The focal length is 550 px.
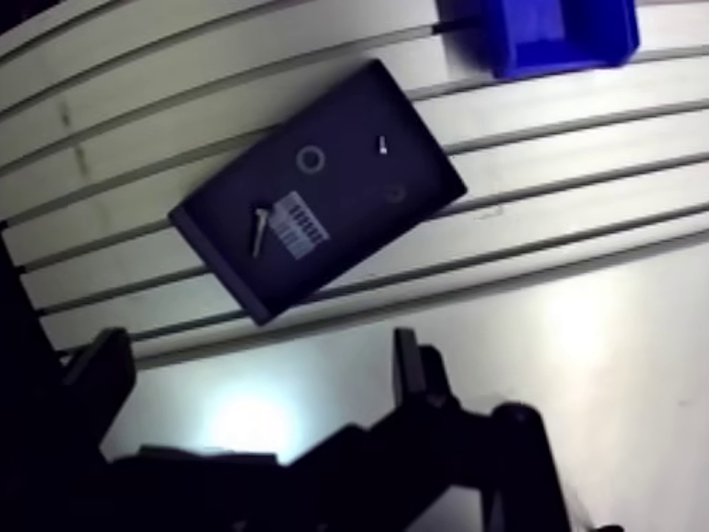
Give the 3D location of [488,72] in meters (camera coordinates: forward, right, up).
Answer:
(0.409, 0.108, 0.156)

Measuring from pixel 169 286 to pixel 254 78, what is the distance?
0.203 metres

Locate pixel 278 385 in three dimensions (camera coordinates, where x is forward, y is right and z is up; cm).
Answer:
(50.4, -7.3, -11.3)

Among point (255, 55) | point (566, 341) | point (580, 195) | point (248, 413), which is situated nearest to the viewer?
point (255, 55)

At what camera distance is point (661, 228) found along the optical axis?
0.452m

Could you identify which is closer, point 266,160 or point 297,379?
point 266,160

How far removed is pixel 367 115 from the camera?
41.7cm

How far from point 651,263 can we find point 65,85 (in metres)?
0.560

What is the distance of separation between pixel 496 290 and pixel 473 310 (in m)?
0.027

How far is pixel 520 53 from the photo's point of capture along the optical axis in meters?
0.381

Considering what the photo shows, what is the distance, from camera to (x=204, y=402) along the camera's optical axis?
0.514 metres

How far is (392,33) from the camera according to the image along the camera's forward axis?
0.402 meters

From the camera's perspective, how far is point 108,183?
0.448m

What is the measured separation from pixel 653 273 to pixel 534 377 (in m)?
0.153

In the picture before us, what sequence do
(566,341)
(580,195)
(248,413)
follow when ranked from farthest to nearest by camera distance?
(248,413)
(566,341)
(580,195)

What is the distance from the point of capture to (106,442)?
54.0cm

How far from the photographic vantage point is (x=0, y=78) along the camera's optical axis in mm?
405

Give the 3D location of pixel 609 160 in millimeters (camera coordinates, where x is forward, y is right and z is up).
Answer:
(430, 221, 93)

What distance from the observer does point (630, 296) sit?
46.7 cm

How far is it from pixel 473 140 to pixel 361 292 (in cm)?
16.4

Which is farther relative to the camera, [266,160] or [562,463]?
[562,463]

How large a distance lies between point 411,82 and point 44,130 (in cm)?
32.6

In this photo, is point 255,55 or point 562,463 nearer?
point 255,55
